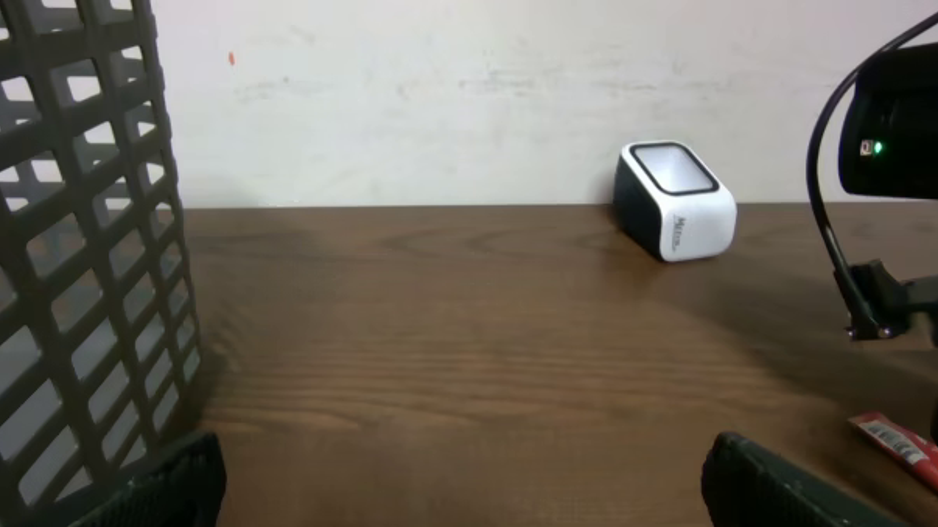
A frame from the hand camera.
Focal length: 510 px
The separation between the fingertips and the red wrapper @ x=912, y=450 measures 0.351 m.
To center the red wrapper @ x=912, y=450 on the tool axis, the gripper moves 0.274 m right and 0.154 m down.
